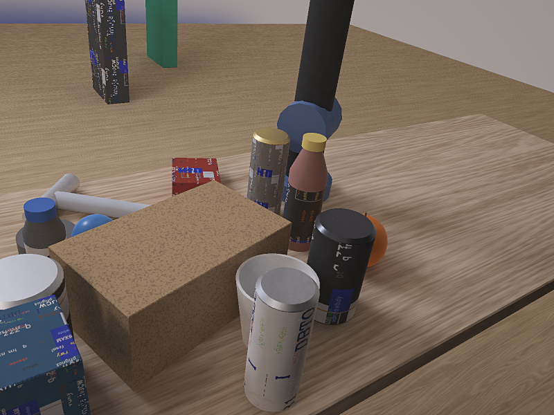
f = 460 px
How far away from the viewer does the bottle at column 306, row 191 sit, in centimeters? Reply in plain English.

It's roughly 59.3 cm from the lens.

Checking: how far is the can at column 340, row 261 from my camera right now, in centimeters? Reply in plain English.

47.8 cm, roughly.

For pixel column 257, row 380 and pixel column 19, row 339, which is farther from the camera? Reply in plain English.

Pixel column 257, row 380, I'd say.

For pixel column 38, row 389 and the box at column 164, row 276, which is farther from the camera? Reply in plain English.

Farther: the box at column 164, row 276

